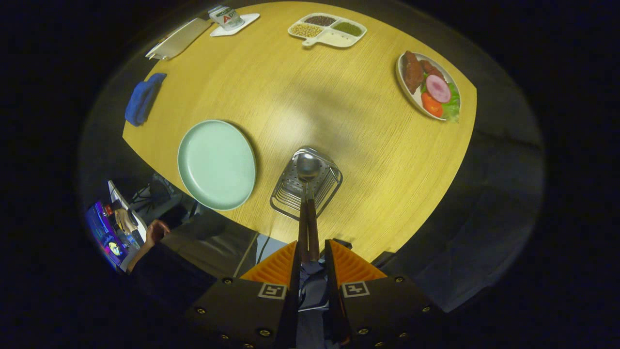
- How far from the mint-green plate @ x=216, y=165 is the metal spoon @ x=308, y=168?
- about 20.5 cm
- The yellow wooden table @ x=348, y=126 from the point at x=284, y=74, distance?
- about 17.9 cm
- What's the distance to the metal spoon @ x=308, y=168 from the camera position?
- about 29.5 cm
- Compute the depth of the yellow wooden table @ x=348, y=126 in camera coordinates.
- about 27.7 cm
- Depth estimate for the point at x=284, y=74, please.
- about 24.3 cm
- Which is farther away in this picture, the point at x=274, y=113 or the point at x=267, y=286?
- the point at x=274, y=113
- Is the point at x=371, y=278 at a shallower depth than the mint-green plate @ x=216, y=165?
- yes
